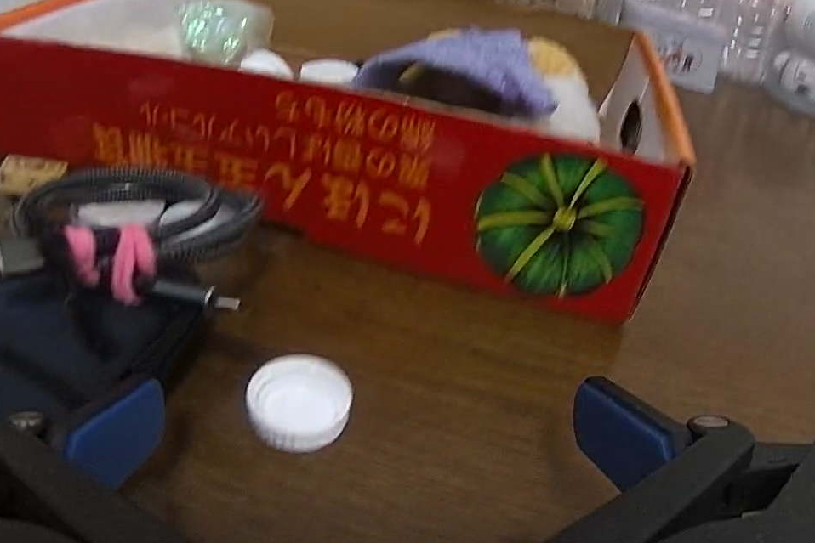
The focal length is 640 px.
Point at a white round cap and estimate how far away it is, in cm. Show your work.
Position in the image: (296, 395)
Endpoints: (247, 395), (349, 412)
Size in pixels = sqrt((349 - 247)^2 + (412 - 395)^2) = 103 px
Actual size ≈ 3.0 cm
Distance = focal length * actual size / size in pixels = 640 * 3.0 / 103 = 18.6 cm
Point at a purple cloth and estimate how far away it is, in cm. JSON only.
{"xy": [495, 61], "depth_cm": 27.3}
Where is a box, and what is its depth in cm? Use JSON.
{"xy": [424, 188], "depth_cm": 22.4}
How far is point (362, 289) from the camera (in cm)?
23.7
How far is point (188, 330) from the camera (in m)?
0.173
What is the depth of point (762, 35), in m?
0.557
